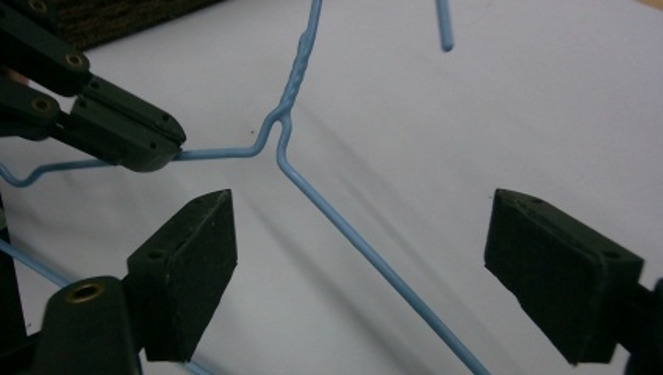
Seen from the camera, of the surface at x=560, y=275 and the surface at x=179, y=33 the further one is the surface at x=179, y=33.
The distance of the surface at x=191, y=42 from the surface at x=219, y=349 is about 24.8 centimeters.
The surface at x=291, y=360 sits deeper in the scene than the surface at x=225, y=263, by 6.0 centimeters.
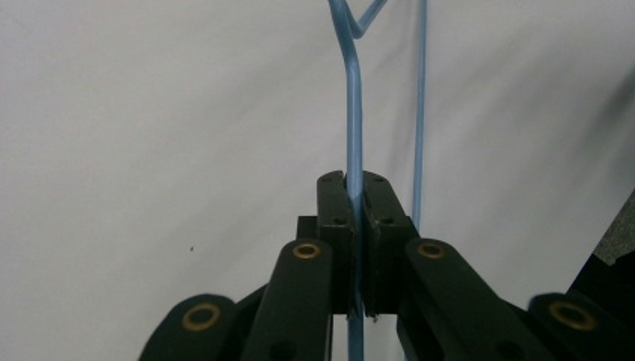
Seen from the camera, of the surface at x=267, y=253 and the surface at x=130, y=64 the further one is the surface at x=130, y=64.
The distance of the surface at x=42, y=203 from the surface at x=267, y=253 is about 12.7 centimeters.
